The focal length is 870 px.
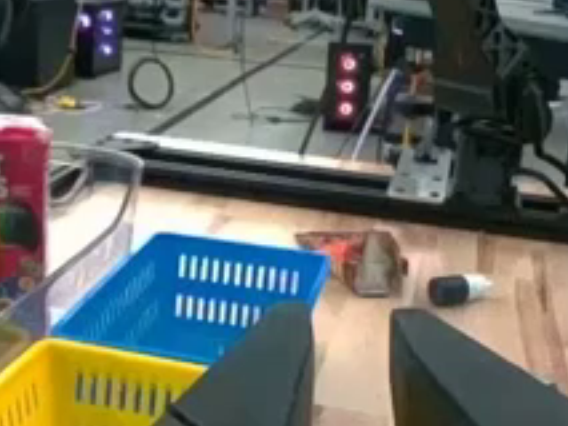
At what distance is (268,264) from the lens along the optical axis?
543 millimetres

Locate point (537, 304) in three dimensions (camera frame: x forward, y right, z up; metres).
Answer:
(0.646, 0.188, -0.068)

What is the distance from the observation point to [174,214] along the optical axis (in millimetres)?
767

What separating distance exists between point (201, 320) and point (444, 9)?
32.8 cm

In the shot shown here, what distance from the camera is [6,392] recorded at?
14.54 inches

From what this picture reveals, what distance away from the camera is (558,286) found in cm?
67.5

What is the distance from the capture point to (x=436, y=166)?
845 millimetres

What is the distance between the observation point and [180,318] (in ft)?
1.841

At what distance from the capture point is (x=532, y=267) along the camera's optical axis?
0.703 meters

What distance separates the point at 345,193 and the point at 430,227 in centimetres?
8.4

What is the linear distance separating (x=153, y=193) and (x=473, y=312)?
32.6 centimetres

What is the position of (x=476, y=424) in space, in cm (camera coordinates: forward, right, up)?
(7.5, 1.6, -1.8)

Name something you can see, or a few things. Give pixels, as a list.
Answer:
- blue mesh square tray (190, 288)

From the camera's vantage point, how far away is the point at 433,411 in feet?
0.283
